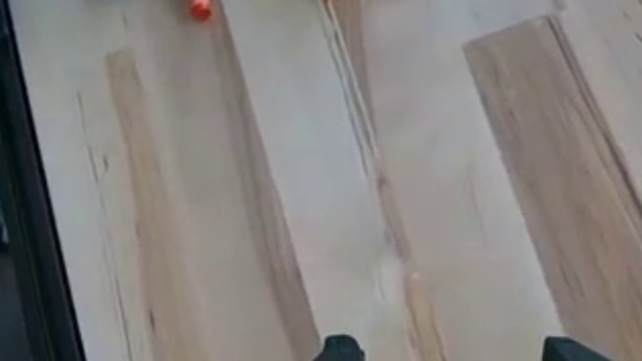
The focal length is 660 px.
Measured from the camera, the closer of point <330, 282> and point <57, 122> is point <330, 282>.
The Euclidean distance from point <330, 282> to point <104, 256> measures 0.096 meters.
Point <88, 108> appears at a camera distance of 0.300 meters.
